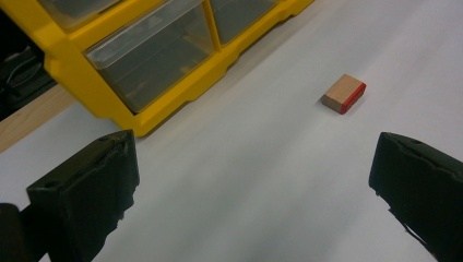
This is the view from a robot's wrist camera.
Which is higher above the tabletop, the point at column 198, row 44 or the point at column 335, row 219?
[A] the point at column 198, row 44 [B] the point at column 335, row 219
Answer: A
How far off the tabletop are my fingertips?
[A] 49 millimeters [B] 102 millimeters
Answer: B
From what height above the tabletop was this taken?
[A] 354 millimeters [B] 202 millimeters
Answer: B
